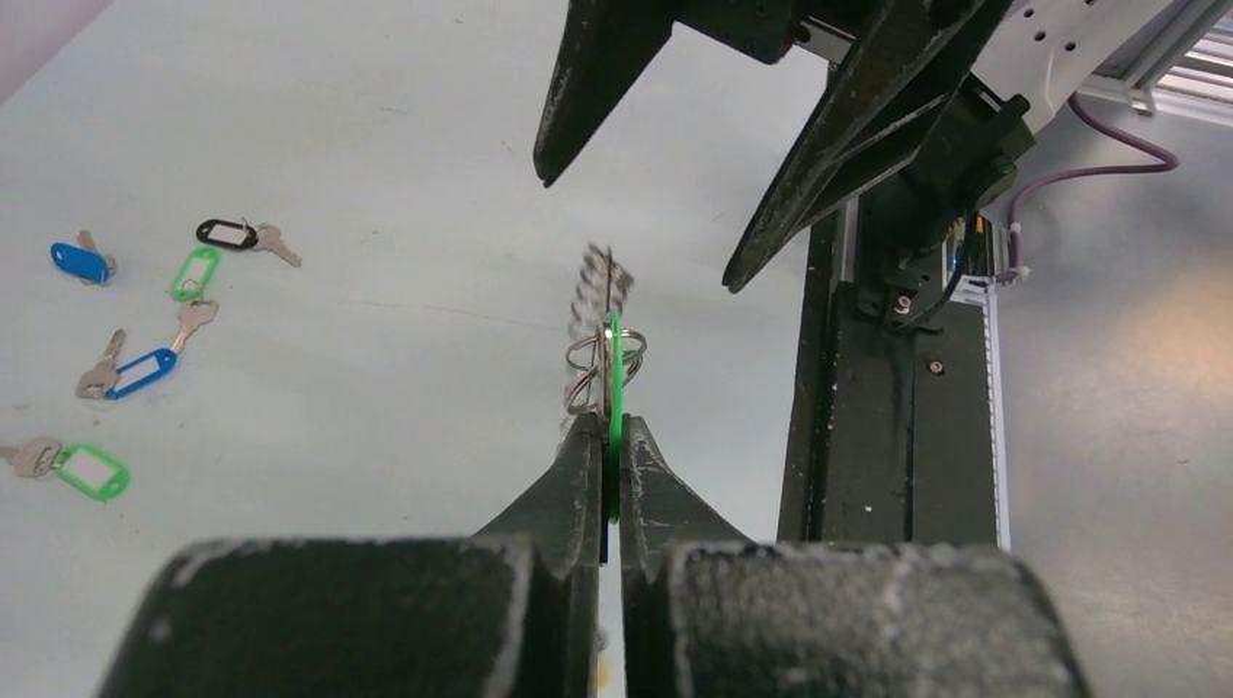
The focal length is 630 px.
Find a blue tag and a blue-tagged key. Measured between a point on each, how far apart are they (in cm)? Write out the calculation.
Blue tag: pixel (83, 262), depth: about 44.8 cm
Blue-tagged key: pixel (151, 367), depth: about 42.7 cm
Offset across the image: about 10.0 cm
Depth offset = 44.8 - 42.7 = 2.1 cm
Straight-line distance = sqrt(offset across the image^2 + depth offset^2) = sqrt(10.0^2 + 2.1^2) = 10.2 cm
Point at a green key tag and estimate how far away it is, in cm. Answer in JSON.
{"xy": [92, 471], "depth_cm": 39.1}
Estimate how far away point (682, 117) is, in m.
0.591
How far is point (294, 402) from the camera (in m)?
0.427
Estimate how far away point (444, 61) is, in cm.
60.1
